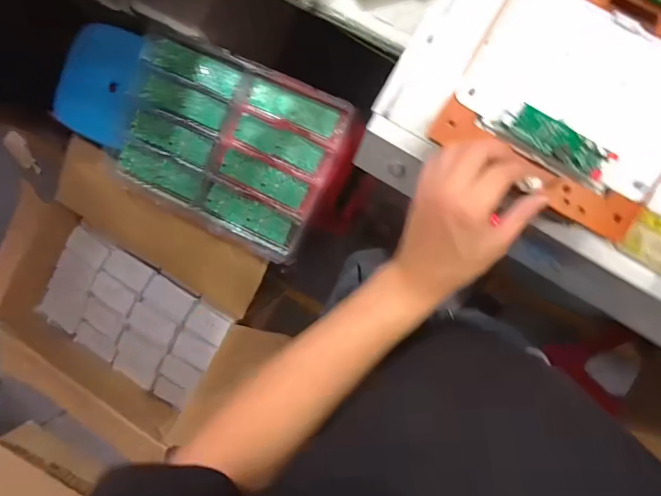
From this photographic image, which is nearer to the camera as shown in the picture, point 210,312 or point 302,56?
point 302,56

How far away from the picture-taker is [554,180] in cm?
38.2

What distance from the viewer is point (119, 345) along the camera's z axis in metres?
1.305

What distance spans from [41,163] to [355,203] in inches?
43.20

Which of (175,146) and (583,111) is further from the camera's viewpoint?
(175,146)

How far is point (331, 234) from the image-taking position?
4.183ft

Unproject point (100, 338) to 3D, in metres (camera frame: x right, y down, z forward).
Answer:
(-0.719, 0.275, 1.379)

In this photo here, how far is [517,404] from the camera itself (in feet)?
1.084

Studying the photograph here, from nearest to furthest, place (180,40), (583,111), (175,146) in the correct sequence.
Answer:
(583,111)
(180,40)
(175,146)

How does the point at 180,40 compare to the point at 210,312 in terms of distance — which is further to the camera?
the point at 210,312

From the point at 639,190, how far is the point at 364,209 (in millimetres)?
895

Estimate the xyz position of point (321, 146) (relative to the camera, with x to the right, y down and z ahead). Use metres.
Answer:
(-0.019, -0.214, 0.874)

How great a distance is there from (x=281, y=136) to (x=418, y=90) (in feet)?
1.624

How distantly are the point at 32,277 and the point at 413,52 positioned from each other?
4.283 feet

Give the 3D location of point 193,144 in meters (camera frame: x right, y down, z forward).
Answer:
(-0.304, -0.232, 0.937)

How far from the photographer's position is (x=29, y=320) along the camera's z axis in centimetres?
131.9

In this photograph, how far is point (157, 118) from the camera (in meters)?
0.953

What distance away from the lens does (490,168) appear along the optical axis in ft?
1.145

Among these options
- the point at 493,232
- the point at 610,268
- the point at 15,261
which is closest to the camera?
the point at 493,232

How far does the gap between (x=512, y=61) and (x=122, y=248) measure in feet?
3.820

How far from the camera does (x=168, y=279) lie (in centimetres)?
126.1

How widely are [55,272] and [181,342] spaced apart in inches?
18.49

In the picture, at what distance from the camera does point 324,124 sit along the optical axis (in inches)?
34.08
